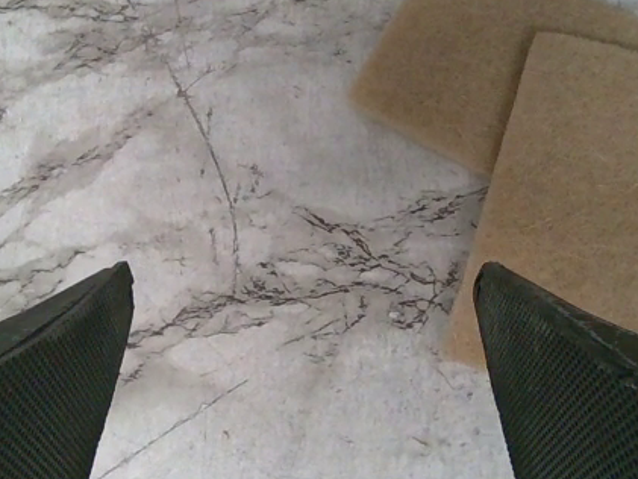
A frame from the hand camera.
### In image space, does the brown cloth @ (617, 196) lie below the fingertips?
No.

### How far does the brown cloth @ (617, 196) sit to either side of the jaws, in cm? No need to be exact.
13 centimeters to the right or so.

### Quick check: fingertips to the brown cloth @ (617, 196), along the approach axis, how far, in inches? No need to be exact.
About 3 inches.

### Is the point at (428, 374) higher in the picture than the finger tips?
No.

